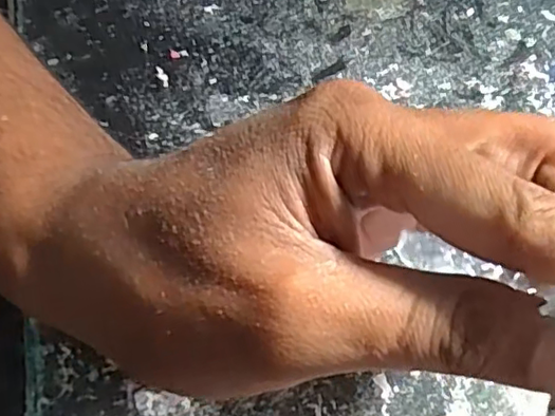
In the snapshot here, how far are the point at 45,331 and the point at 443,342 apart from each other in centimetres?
15.4

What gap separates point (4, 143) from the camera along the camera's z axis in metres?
0.182

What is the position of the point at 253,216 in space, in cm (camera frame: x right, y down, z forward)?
(-0.4, 0.1, 13.3)

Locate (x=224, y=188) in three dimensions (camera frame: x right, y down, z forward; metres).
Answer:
(-0.011, -0.005, 0.136)

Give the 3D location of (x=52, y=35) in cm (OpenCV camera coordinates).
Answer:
(-10.9, -8.6, 30.7)

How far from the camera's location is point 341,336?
0.413 feet

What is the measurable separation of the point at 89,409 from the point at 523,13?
0.899 ft

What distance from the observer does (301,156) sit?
0.435 feet

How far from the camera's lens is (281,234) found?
0.438 ft

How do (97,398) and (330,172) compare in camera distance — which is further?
(97,398)

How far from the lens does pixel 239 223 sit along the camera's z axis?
133mm

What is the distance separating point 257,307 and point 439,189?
0.043 m

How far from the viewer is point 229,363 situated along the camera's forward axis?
136 mm

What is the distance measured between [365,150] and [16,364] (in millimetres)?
156

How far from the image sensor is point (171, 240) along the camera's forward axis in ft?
0.458

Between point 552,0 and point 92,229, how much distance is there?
28.5cm

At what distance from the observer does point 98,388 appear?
218mm

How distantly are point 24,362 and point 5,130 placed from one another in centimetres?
8.4

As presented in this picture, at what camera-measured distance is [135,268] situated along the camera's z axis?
0.144 meters

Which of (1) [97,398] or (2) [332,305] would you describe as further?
(1) [97,398]
